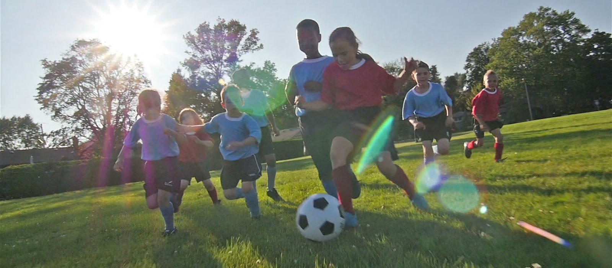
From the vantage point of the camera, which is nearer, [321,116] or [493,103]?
[321,116]

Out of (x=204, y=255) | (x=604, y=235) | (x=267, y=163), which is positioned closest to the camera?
(x=604, y=235)

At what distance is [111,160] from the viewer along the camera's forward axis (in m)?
24.1

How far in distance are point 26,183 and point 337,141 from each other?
2368 centimetres

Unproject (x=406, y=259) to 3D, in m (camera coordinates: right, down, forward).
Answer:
(0.61, 0.76, 2.35)

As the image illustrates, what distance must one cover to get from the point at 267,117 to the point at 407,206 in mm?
2838

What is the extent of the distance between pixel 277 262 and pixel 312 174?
7640 mm

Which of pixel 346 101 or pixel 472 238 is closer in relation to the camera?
pixel 472 238

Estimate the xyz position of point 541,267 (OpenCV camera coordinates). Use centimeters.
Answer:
(126, 71, 206)

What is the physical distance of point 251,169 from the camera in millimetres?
4812

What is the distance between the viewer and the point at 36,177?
2128cm

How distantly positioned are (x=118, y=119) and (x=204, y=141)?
35430 millimetres

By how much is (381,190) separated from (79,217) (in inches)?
213

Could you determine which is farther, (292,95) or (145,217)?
(145,217)

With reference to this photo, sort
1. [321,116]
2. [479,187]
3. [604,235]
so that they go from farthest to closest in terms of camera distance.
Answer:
1. [479,187]
2. [321,116]
3. [604,235]

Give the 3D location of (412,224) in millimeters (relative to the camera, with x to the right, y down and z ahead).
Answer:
(911, 777, 3305)

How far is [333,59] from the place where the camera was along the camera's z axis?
3.98 metres

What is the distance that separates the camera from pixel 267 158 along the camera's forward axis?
619 centimetres

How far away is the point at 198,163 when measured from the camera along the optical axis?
6.20 metres

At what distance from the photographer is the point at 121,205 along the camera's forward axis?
8.53 m

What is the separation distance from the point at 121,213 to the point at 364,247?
5454 mm

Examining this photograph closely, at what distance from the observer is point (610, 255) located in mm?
2111

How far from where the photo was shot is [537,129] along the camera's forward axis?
18906 mm
